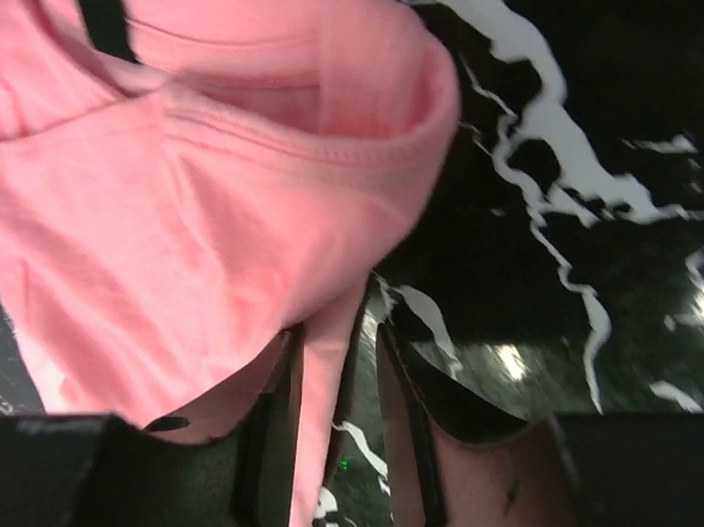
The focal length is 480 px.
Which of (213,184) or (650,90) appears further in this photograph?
(213,184)

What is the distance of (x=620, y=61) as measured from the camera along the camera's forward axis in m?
0.090

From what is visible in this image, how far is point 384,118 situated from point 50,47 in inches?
4.47

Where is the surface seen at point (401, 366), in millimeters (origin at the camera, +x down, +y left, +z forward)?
(23, -11, 105)

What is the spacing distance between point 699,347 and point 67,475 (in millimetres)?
126

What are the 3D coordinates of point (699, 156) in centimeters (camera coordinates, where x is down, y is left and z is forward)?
(-2.0, -6.7, 9.1)

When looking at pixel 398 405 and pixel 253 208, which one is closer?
pixel 398 405

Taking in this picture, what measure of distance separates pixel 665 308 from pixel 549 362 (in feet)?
0.106

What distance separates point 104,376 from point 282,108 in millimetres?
178

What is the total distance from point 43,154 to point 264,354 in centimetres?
12.7

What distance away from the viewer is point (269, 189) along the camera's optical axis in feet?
0.408

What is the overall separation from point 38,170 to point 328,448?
16.1 centimetres

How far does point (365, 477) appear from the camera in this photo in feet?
0.648

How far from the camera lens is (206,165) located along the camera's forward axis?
5.09 inches

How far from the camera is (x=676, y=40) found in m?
0.085

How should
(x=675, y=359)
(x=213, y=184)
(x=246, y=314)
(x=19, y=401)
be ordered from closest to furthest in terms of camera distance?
(x=675, y=359) → (x=213, y=184) → (x=246, y=314) → (x=19, y=401)

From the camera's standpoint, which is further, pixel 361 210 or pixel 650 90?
pixel 361 210

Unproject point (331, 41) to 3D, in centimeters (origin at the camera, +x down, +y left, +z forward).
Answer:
(-5.0, 0.5, 10.7)

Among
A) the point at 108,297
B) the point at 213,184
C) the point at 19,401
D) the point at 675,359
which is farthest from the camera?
the point at 19,401

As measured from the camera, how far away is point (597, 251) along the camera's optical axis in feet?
0.357

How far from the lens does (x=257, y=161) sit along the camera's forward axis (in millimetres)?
120

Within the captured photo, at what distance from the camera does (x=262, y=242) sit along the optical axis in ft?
0.451

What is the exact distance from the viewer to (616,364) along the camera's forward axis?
0.120 meters
